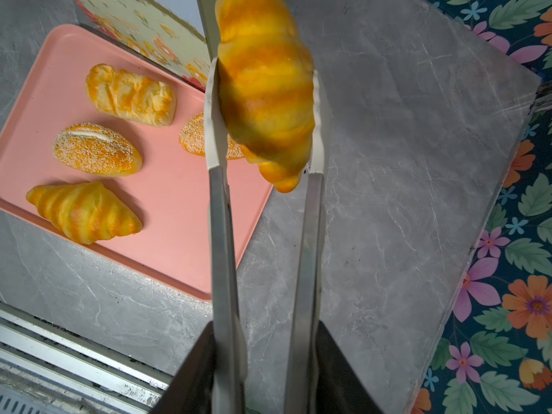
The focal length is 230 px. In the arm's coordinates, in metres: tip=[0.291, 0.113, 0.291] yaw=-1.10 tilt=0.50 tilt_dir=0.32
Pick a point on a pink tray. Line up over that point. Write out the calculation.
Pink tray: at (166, 191)
Where the gripper would land: (247, 239)
Offset right in the image ~ -0.126 m
Offset up in the image ~ 0.071 m
Image right, in the arm's axes = (cos(yaw), sin(yaw)) = (cos(-1.10), sin(-1.10)) = (0.454, -0.891)
Image up, in the arm's axes = (-sin(yaw), cos(yaw)) = (0.891, 0.454)
Move = offset right * image right + offset up * image up = -0.126 * (0.454, -0.891) + 0.071 * (0.891, 0.454) = (0.006, 0.145) m
Target = tip + move = (0.291, 0.113) + (0.006, 0.145) = (0.297, 0.258) m
Distance to move = sqrt(0.006**2 + 0.145**2) = 0.145 m
Lined up before moving (within 0.02 m)? 0.145 >= 0.02, so no
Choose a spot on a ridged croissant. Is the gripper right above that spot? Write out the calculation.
Ridged croissant: at (83, 209)
Where the gripper would land: (247, 239)
Offset right in the image ~ -0.217 m
Offset up in the image ~ 0.047 m
Image right, in the arm's axes = (cos(yaw), sin(yaw)) = (cos(-1.10), sin(-1.10)) = (0.454, -0.891)
Image up, in the arm's axes = (-sin(yaw), cos(yaw)) = (0.891, 0.454)
Move = offset right * image right + offset up * image up = -0.217 * (0.454, -0.891) + 0.047 * (0.891, 0.454) = (-0.057, 0.215) m
Target = tip + move = (0.291, 0.113) + (-0.057, 0.215) = (0.234, 0.328) m
Distance to move = sqrt((-0.057)**2 + 0.215**2) = 0.222 m
Lined up (within 0.02 m)? 0.222 >= 0.02, so no
